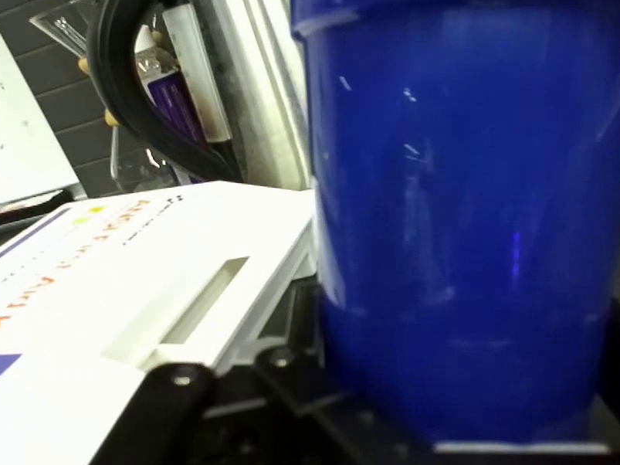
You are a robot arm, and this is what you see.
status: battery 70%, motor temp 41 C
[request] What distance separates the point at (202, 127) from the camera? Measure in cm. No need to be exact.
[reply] It's 47 centimeters away.
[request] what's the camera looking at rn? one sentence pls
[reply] A glossy blue cup-like container up close, with a white box with printed text, a metal jug with a black handle and some bottles behind it.
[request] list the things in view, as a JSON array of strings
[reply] ["blue cup-like container", "white box with printed text", "metal jug with black handle", "clear bottle with purple label", "black gripper parts"]
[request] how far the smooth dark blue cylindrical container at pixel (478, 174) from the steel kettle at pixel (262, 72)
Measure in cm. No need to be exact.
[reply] Straight line: 37 centimeters.
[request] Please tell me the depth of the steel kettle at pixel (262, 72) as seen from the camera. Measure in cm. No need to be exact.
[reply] About 44 centimeters.
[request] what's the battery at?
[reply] 70%
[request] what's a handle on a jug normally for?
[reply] It's for holding the jug while lifting or pouring.
